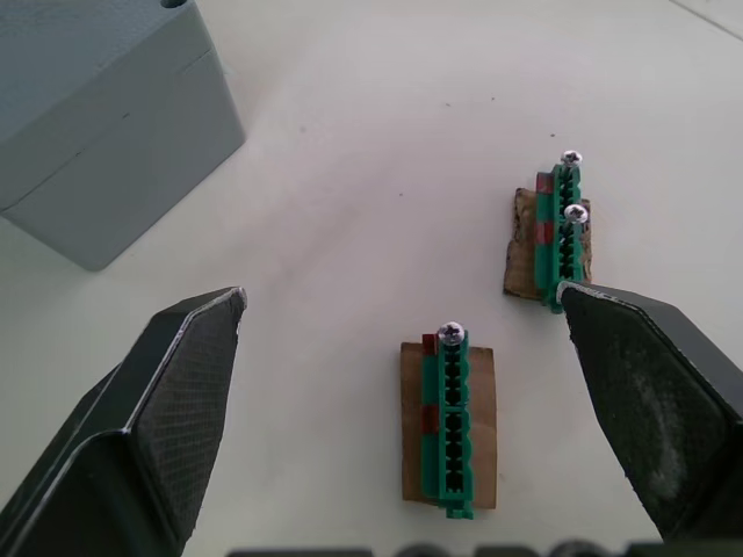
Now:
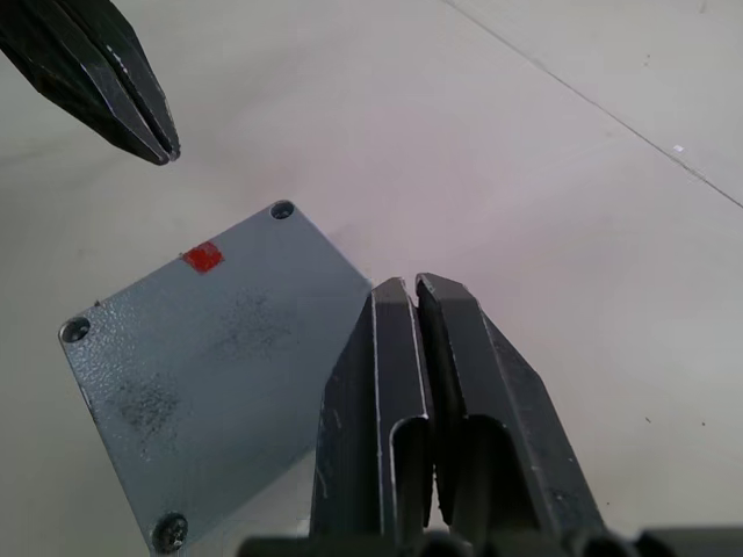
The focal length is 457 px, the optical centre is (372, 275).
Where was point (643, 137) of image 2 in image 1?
out of view
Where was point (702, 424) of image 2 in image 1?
[495, 83]
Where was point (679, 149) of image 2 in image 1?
out of view
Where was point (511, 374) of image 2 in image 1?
on the gripper
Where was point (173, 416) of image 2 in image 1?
out of view
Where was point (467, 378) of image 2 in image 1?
on the gripper
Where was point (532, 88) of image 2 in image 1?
out of view
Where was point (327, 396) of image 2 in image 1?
on the gripper
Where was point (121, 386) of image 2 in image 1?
out of view
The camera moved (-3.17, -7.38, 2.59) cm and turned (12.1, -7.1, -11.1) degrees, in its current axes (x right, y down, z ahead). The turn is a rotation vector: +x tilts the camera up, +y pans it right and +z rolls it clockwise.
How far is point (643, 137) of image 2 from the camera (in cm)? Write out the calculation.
Same point in image 1: out of view, so can't triangulate
Depth by eye ≈ 23.6 cm
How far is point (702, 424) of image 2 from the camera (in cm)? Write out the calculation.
Same point in image 1: (495, 83)
Lens distortion: small
Without the rotation = (495, 83) rotated by (-12.1, 7.1, 11.1) degrees = (574, 214)
Parallax in y = 214 - 424 = -210 px
Pixels from centre = 214 - 275 = -61 px
Depth = (focal length × move down - pixels from centre × move ahead) / parallax = (457 × (-7.38) - (-61) × 2.59) / (-210) = (-3372.66 - (-157.99)) / (-210) = -3214.67 / (-210) = 15.3 cm
